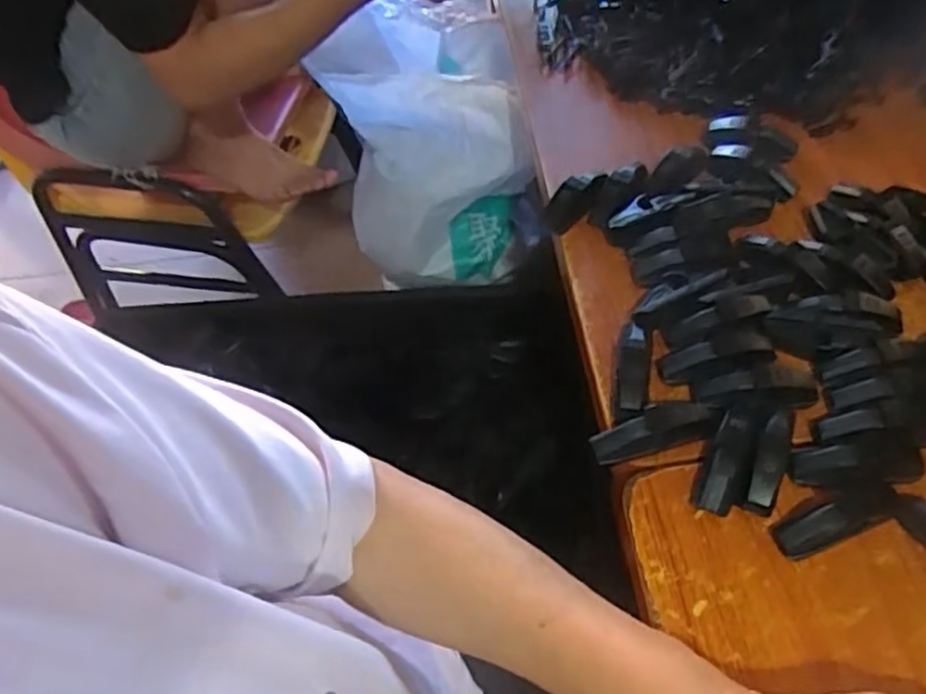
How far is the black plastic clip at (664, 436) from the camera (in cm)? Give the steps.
Opposite edges: (592, 447), (718, 409)
Actual span ≈ 7.6 cm
Span in the image = √((718 − 592)² + (447 − 409)²) = 132 px
Focal length ≈ 710 px
Distance from the camera = focal length × actual span / span in the image = 710 × 7.6 / 132 = 40.9 cm
